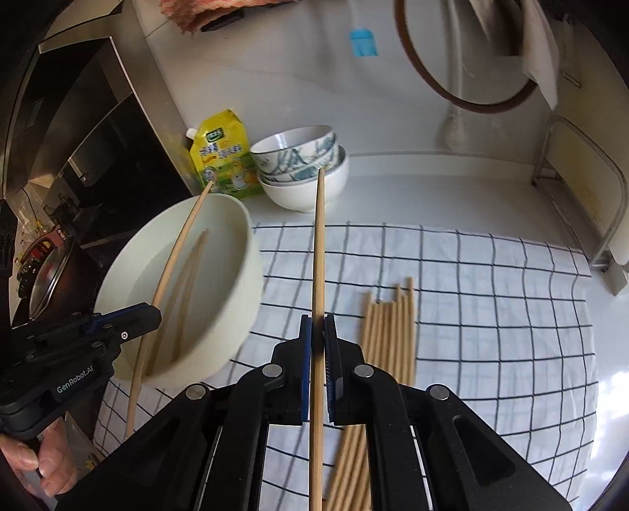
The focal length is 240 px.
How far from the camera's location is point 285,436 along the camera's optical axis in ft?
0.62

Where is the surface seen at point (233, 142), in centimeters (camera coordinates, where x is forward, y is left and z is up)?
(37.7, 14.9, 22.7)

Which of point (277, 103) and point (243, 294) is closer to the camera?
point (243, 294)

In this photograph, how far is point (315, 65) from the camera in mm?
267

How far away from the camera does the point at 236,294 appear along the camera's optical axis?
0.21 metres

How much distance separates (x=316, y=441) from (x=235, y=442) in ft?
0.23

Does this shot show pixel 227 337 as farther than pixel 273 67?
No

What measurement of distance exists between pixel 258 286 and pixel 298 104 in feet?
0.96

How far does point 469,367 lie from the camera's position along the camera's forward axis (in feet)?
0.62

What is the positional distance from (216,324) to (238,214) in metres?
0.17

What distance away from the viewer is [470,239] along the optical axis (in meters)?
0.25

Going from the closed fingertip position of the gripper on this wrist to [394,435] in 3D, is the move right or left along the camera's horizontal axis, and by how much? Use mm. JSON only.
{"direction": "right", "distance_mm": 19}

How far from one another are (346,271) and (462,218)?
0.20 m

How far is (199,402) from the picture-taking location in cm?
6.1

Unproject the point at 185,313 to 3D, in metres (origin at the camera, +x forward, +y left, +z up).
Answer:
(0.273, 0.167, -0.058)

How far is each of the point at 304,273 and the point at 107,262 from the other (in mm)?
536

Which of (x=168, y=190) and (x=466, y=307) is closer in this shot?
(x=466, y=307)

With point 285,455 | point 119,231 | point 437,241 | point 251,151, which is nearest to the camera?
point 285,455

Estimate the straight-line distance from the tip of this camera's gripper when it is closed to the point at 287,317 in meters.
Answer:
0.15

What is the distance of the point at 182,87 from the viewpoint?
29.4 centimetres

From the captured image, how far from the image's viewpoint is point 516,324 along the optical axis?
195mm

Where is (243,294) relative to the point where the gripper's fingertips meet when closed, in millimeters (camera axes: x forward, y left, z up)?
(94, 70, 11)

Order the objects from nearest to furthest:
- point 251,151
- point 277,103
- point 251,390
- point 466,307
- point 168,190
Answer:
point 251,390 < point 466,307 < point 251,151 < point 277,103 < point 168,190

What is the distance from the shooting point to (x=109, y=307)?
27.9cm

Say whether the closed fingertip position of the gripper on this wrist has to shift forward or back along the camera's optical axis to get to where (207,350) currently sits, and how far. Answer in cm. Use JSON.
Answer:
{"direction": "forward", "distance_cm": 6.5}

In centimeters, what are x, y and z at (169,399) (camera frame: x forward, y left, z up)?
(23.0, 18.5, -16.6)

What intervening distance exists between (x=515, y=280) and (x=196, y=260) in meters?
0.43
